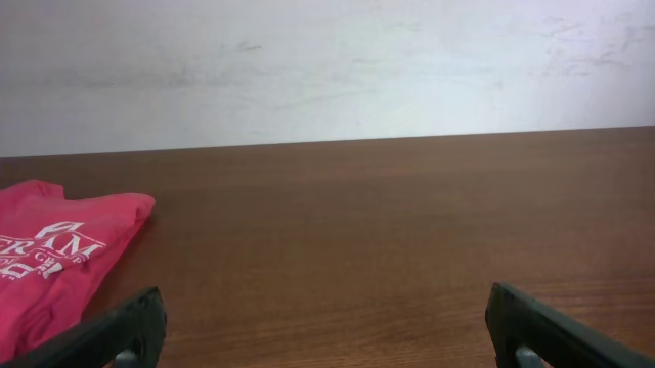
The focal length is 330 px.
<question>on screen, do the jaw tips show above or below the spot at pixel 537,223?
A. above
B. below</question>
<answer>B. below</answer>
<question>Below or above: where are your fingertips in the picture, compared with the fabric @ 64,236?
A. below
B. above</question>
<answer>A. below</answer>
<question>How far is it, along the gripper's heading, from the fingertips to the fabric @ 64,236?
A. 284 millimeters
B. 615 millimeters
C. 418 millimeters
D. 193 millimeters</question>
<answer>D. 193 millimeters</answer>
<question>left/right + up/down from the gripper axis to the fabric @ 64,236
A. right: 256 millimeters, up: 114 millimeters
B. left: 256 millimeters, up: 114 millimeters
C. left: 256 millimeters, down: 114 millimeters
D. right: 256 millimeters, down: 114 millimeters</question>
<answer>C. left: 256 millimeters, down: 114 millimeters</answer>
